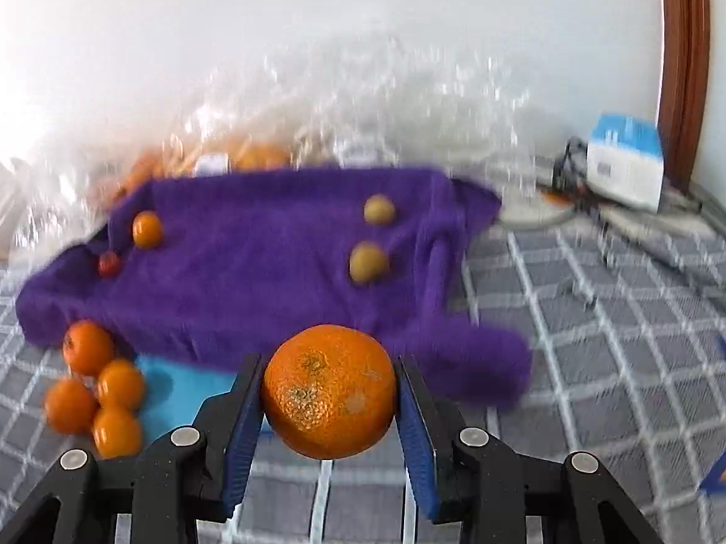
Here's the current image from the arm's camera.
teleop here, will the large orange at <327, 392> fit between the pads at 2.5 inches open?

Yes.

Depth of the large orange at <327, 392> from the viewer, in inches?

About 3.7 inches from the camera.

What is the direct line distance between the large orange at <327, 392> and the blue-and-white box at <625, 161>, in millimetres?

Just about 375 millimetres.

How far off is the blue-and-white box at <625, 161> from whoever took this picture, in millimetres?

It's roughly 282 millimetres from the lens.

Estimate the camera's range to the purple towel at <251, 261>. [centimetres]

It's roughly 30.5 centimetres from the lens.

